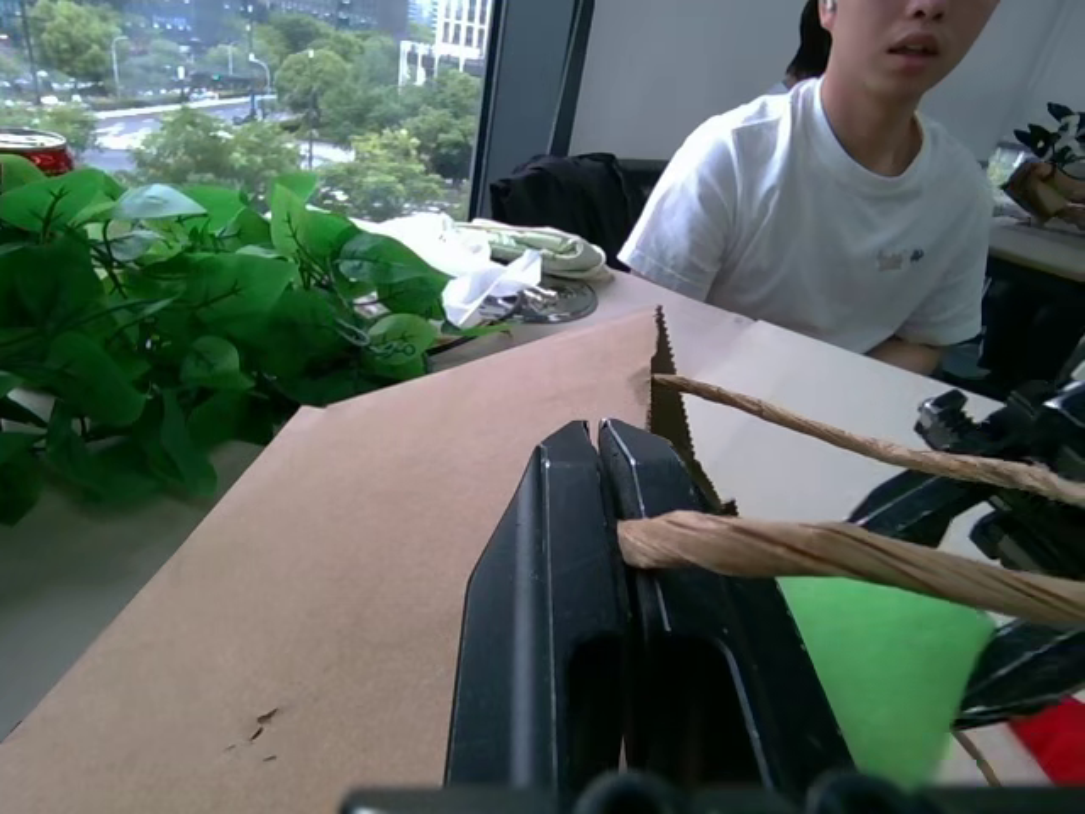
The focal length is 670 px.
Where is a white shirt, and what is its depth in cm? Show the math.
Position in the image: (831, 204)
Edge pixels: (671, 160), (984, 267)
Apparent span = sqrt((984 - 671)**2 + (267 - 160)**2) = 331 px
Physical span ~ 43.2 cm
Distance = focal length * physical span / apparent span = 670 * 43.2 / 331 = 87.4 cm
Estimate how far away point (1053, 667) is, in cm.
16.3
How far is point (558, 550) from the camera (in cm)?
6.3
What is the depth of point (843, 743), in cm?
5.6
